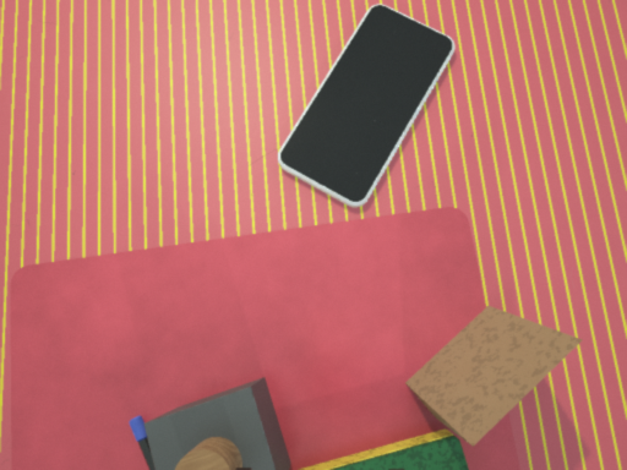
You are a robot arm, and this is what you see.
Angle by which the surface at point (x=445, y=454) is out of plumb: 90 degrees
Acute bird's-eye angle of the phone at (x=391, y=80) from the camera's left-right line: 60 degrees
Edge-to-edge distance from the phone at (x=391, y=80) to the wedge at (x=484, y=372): 4 in
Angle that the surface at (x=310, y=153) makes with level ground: 0 degrees
